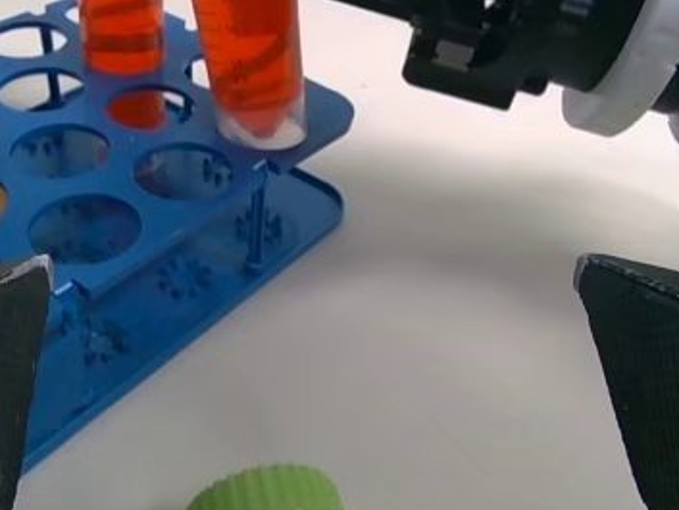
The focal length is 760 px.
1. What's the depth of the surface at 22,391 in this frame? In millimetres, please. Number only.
86
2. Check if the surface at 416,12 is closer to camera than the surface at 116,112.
Yes.
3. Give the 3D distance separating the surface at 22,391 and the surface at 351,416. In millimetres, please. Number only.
127
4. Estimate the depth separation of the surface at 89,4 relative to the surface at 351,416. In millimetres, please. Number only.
32
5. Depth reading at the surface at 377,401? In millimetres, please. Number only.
209
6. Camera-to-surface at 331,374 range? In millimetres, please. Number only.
215
